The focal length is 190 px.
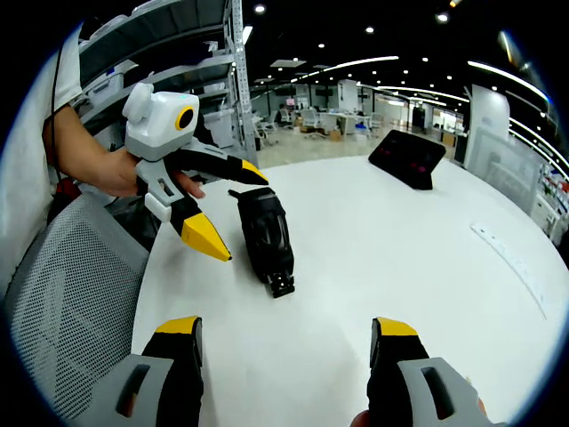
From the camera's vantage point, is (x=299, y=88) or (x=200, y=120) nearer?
(x=200, y=120)

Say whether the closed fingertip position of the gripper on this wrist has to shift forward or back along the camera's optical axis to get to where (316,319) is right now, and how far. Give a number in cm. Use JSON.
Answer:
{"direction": "forward", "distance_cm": 4.2}

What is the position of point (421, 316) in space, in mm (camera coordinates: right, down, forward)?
(142, 95, 144)

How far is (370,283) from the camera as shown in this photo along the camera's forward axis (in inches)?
7.61

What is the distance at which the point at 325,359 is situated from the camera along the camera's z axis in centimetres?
13.2

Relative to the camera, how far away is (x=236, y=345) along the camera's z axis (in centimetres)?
14.9

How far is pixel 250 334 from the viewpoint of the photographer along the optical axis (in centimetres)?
15.8

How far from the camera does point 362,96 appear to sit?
4419 millimetres

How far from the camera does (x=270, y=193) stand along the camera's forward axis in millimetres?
205

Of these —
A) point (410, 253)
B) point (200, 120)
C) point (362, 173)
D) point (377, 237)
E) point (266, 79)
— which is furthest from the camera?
point (266, 79)

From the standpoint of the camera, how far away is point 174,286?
0.688 feet

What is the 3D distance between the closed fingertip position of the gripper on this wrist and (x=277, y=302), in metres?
0.07

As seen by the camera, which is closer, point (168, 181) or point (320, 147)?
point (168, 181)

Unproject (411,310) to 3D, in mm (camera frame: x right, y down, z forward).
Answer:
(131, 89, 154)

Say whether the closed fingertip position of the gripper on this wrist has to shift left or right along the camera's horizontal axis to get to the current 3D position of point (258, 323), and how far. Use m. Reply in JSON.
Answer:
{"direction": "left", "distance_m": 0.033}

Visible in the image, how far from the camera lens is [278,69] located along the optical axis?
4.11 m

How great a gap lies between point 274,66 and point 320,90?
161.9cm

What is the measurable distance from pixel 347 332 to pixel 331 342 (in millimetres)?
19

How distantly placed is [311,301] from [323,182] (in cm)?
30.1

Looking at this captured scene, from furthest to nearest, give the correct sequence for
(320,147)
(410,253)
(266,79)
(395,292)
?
(266,79)
(320,147)
(410,253)
(395,292)

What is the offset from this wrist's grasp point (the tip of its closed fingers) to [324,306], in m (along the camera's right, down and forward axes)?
(0.033, 0.021, 0.053)

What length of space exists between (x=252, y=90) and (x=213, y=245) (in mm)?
5985

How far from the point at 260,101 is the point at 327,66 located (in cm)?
233.4

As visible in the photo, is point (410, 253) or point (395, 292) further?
point (410, 253)

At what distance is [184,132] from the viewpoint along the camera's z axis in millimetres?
162

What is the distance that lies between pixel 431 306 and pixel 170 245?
39.2 centimetres

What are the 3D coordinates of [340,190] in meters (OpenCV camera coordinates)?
(0.113, -0.074, 0.382)
